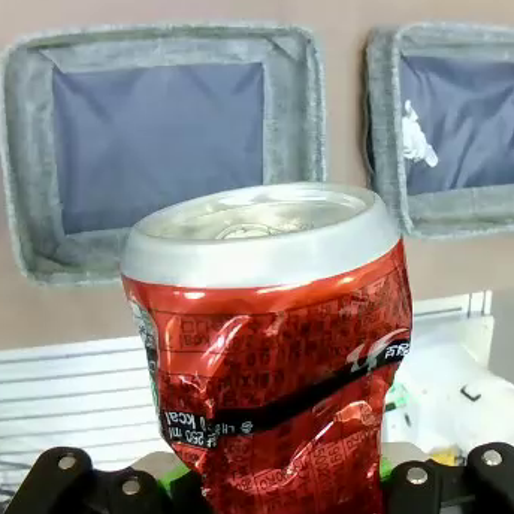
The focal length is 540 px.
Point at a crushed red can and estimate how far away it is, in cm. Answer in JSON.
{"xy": [269, 292], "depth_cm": 9.5}
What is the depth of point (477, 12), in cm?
56.3
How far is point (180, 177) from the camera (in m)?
0.531
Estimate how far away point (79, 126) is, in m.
0.489
